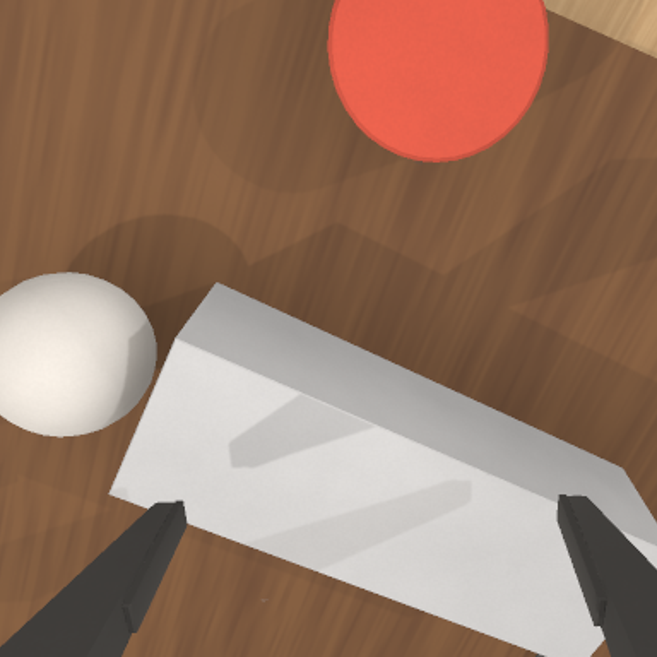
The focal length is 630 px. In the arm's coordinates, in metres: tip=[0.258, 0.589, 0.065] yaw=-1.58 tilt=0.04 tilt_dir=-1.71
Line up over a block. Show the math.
Block: at (373, 476)
Spot straight below the gripper: (371, 467)
Gap right in the image ≈ 0.000 m
Gap up in the image ≈ -0.002 m
Image right, in the arm's axes = (cos(yaw), sin(yaw)) = (cos(-1.58), sin(-1.58)) = (-0.009, -1.000)
Image up, in the arm's axes = (-sin(yaw), cos(yaw)) = (1.000, -0.009)
Move = gap right * image right + gap up * image up = 0.000 * (-0.009, -1.000) + (-0.002) * (1.000, -0.009) = (-0.002, 0.000) m
New position = tip + move = (0.258, 0.589) + (-0.002, 0.000) = (0.256, 0.589) m
Length of the move = sqrt((-0.002)^2 + 0.000^2) = 0.002 m
Lined up already (within 0.02 m)? 0.002 < 0.02, so yes
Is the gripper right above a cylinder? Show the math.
Cylinder: at (437, 71)
Spot straight below the gripper: (371, 467)
Gap right in the image ≈ 0.016 m
Gap up in the image ≈ 0.093 m
Image right, in the arm's axes = (cos(yaw), sin(yaw)) = (cos(-1.58), sin(-1.58)) = (-0.009, -1.000)
Image up, in the arm's axes = (-sin(yaw), cos(yaw)) = (1.000, -0.009)
Move = gap right * image right + gap up * image up = 0.016 * (-0.009, -1.000) + 0.093 * (1.000, -0.009) = (0.093, -0.017) m
New position = tip + move = (0.258, 0.589) + (0.093, -0.017) = (0.351, 0.572) m
Length of the move = sqrt(0.093^2 + (-0.017)^2) = 0.095 m
Lined up (within 0.02 m)? 0.095 >= 0.02, so no
